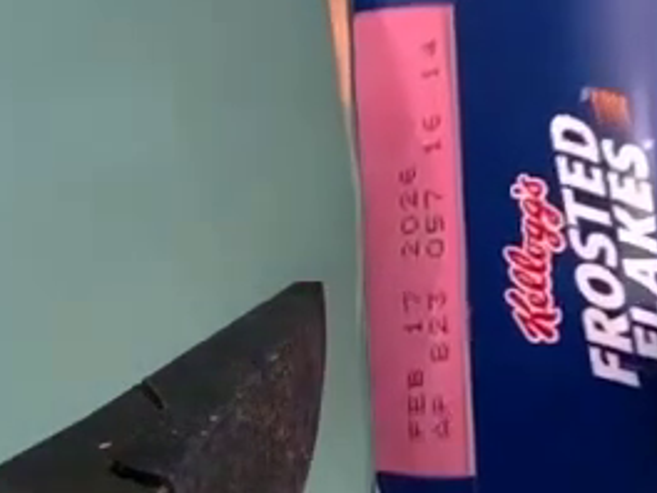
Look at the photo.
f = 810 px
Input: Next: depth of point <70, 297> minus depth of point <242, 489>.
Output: approximately 18.9 centimeters
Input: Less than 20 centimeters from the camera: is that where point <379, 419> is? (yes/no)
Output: yes
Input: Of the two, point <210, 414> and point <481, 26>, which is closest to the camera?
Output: point <210, 414>
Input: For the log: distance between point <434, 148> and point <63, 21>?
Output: approximately 20.4 centimeters
